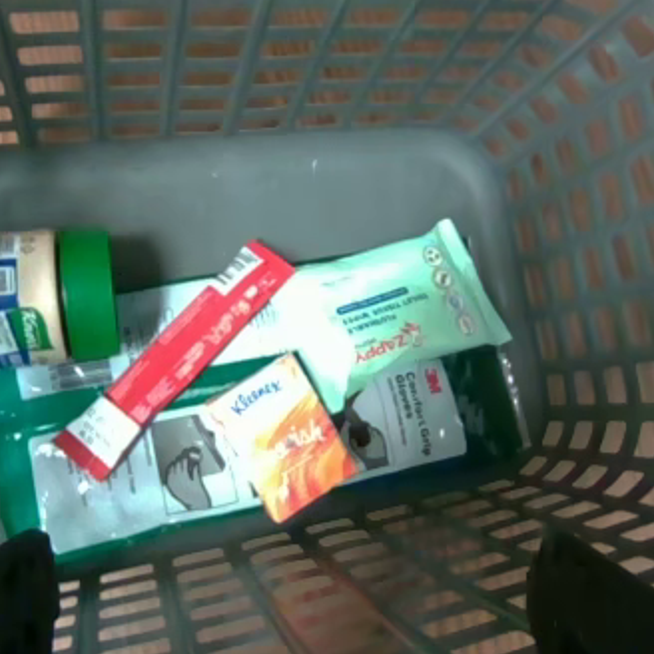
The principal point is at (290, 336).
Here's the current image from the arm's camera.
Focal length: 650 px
camera frame is x right, y down, z forward. where is the jar, in cm?
Answer:
(-12.3, -2.1, 28.7)
Give the 3D coordinates of the green lid relative to the camera origin, in cm, with the axis convention x right, y down, z forward.
Answer:
(-9.9, -4.3, 30.4)
